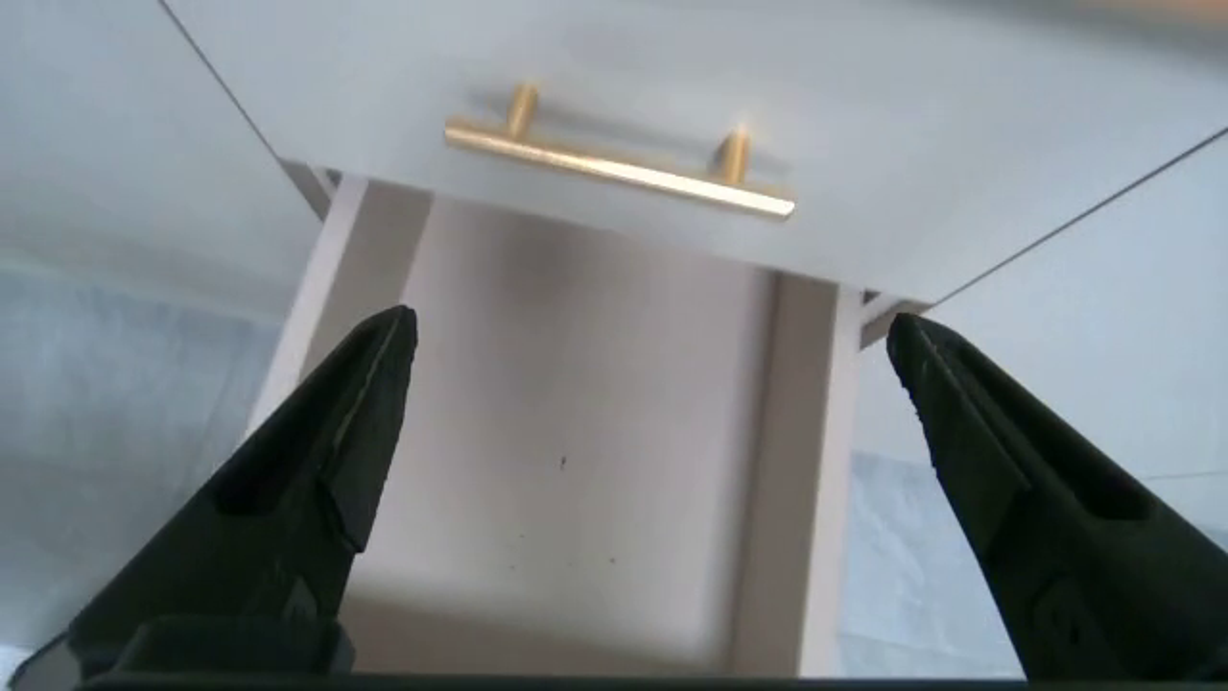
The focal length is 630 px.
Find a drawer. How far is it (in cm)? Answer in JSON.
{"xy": [952, 121], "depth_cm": 26.3}
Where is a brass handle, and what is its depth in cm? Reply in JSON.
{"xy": [505, 141], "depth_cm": 27.5}
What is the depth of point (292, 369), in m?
0.367
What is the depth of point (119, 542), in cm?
85.1
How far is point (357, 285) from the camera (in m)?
0.428
